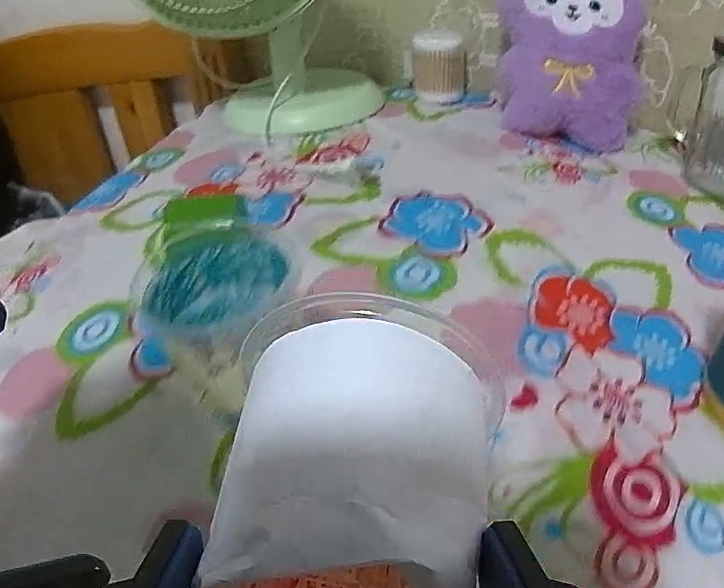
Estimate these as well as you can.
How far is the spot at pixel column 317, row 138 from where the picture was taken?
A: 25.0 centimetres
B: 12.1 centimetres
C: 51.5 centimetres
C
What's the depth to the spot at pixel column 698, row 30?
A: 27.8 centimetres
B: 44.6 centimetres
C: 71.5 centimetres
B
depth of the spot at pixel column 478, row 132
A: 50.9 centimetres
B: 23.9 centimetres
A
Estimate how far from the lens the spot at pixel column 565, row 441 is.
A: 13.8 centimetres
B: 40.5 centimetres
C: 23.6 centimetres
C
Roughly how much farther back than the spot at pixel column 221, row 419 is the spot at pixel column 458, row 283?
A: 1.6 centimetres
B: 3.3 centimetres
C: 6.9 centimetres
C
